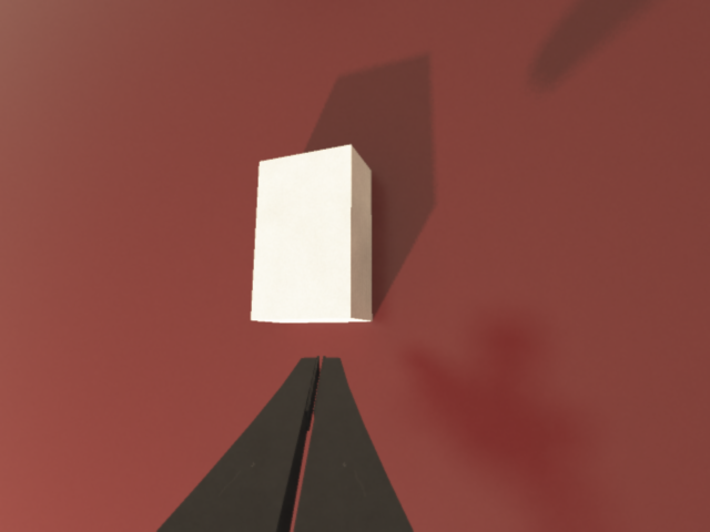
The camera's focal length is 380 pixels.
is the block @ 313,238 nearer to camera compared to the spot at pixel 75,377 yes
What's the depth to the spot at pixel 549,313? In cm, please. 13.6 centimeters
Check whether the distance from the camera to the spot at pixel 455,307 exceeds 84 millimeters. yes
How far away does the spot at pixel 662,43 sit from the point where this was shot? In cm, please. 13.8 centimeters
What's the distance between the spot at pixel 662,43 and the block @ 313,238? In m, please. 0.146 meters
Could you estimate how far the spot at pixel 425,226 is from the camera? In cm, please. 15.7 centimeters
